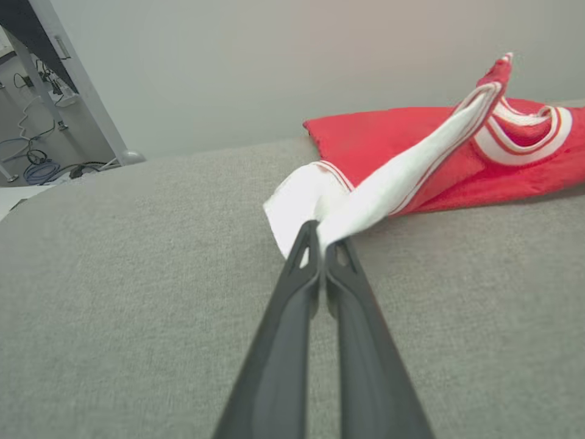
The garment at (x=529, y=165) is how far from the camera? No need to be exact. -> Approximately 23 cm
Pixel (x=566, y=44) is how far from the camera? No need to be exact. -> Approximately 51 cm
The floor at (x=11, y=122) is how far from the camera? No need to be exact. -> Approximately 147 cm
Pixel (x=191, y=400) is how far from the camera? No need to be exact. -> Approximately 16 cm
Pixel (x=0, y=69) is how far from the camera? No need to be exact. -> Approximately 214 cm
